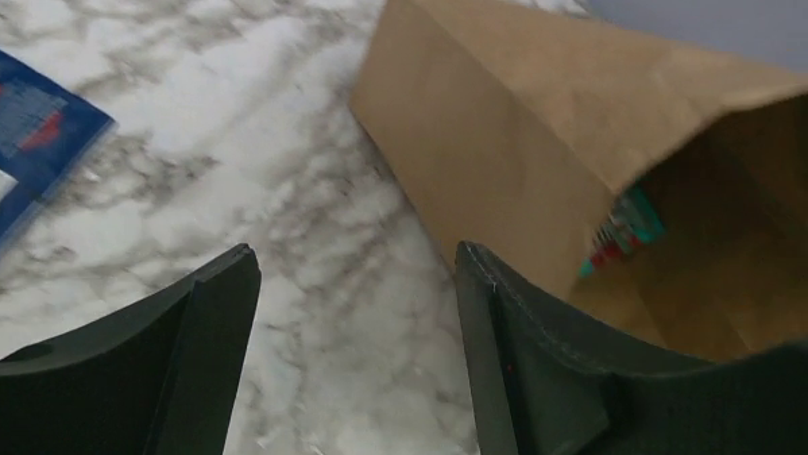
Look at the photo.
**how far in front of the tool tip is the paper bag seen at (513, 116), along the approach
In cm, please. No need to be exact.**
12 cm

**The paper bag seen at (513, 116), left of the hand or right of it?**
Right

